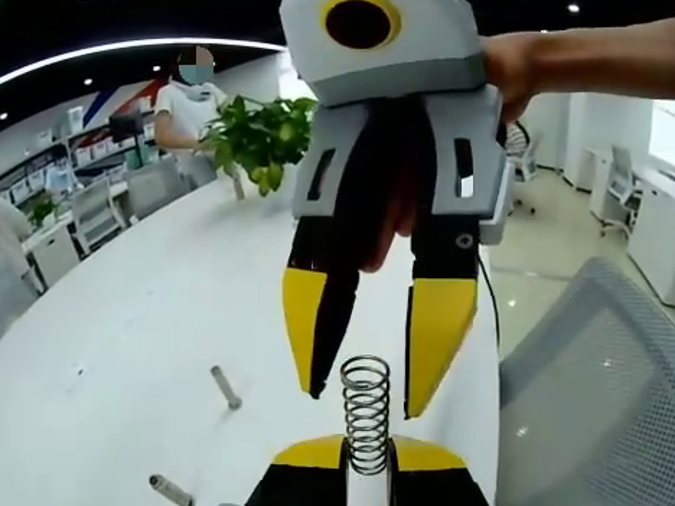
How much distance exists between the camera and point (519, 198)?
3254 millimetres

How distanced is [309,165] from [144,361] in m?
0.397

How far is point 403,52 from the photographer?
0.094 m

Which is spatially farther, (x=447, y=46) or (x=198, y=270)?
(x=198, y=270)

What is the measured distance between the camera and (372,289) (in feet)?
1.472

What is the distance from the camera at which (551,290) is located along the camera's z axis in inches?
64.87

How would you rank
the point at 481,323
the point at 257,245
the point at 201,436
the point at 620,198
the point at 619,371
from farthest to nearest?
the point at 620,198
the point at 257,245
the point at 481,323
the point at 201,436
the point at 619,371

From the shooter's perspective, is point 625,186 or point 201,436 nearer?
point 201,436

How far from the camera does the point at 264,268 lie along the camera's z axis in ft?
1.784

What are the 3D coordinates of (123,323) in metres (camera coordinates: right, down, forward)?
(-0.394, 0.108, 0.446)

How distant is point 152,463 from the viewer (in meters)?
0.217

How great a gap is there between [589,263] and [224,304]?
1.581 ft

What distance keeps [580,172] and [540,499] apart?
4.726m

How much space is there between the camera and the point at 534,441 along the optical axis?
20.7cm

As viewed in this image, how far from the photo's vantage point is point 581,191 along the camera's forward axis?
11.305ft

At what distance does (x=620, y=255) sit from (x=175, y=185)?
4518mm

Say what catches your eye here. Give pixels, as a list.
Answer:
- spring (368, 414)

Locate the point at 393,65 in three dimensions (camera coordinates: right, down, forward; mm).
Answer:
(19, -74, 101)
